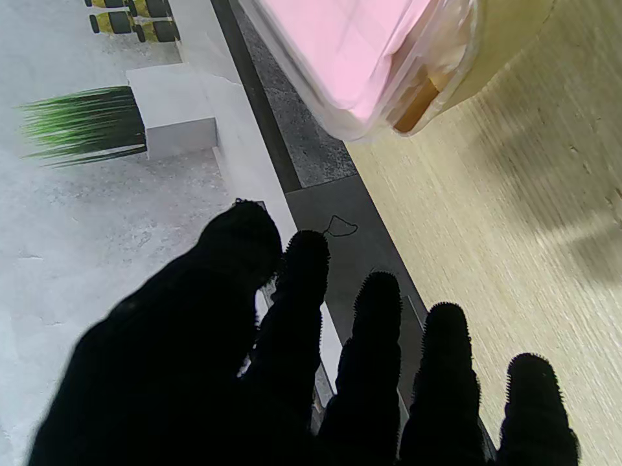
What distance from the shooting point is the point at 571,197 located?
16.2 centimetres

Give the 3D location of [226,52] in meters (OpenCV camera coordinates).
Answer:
(-0.114, -0.245, 0.483)

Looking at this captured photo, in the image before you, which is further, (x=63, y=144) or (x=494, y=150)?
(x=63, y=144)

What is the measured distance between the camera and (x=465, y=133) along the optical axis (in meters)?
0.210

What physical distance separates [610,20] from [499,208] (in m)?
0.108

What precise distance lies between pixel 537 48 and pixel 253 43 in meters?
0.430

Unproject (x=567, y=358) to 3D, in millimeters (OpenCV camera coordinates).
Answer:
(153, 75, 204)

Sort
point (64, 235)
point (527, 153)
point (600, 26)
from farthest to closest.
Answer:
point (64, 235) → point (527, 153) → point (600, 26)

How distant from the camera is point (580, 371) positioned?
19.8 centimetres

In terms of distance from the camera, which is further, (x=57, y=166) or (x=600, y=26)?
(x=57, y=166)

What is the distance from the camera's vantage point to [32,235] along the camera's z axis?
15.16 inches

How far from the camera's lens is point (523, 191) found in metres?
0.187

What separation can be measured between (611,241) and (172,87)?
18.45 inches

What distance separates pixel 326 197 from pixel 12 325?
1.165 ft

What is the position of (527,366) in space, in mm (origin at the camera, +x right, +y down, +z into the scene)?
(69, 42, 110)

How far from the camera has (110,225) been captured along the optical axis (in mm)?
399

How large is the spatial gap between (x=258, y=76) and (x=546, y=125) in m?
0.402

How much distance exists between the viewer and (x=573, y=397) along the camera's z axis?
211 mm

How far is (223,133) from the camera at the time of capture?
0.448 metres

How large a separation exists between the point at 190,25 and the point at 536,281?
511mm

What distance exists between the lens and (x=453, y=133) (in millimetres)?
220

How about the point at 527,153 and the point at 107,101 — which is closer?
the point at 527,153

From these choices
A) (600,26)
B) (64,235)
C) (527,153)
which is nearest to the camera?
(600,26)
